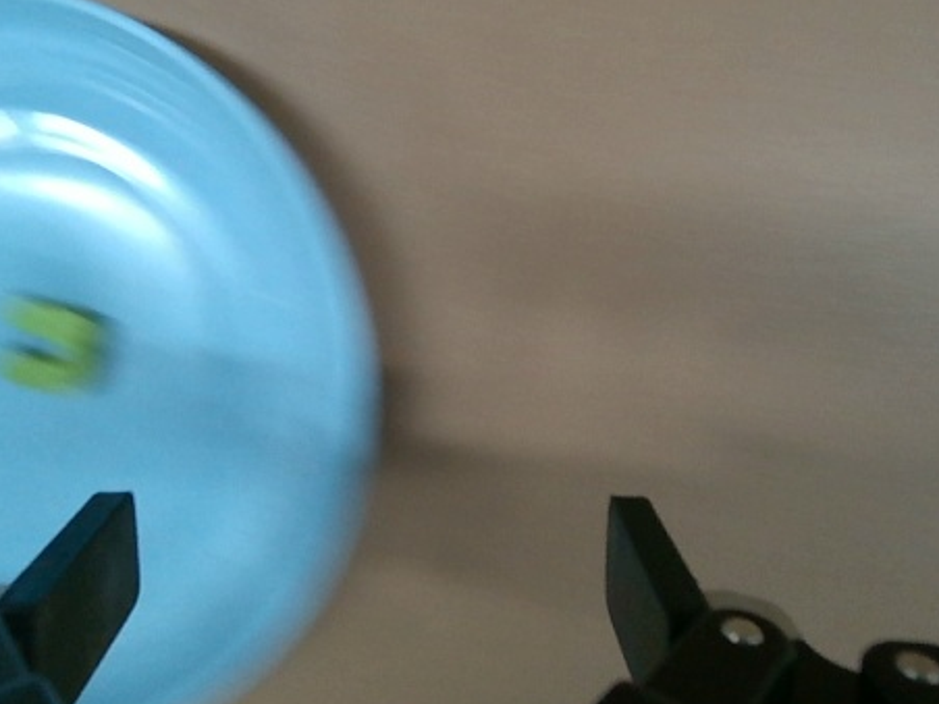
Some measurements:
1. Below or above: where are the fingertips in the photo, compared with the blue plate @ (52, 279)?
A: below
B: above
A: below
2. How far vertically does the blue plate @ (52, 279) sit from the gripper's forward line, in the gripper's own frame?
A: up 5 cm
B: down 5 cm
A: up 5 cm
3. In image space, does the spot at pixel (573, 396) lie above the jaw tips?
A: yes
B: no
A: yes
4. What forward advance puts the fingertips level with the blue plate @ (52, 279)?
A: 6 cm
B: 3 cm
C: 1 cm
A: 6 cm
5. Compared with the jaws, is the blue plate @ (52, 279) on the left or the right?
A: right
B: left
B: left
